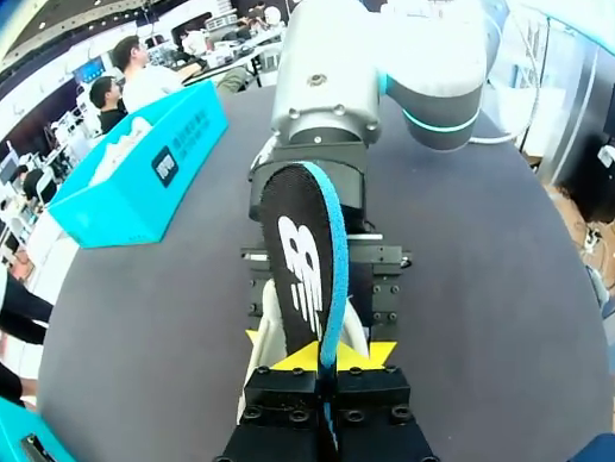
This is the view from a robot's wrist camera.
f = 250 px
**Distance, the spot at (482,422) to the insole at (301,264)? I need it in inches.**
Roughly 8.8 in.

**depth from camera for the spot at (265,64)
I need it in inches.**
I'd estimate 76.4 in.

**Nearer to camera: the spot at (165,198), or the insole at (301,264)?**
The closer one is the insole at (301,264).

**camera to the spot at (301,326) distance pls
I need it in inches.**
It's about 4.7 in away.

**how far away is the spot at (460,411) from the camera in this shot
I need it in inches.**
5.9 in.

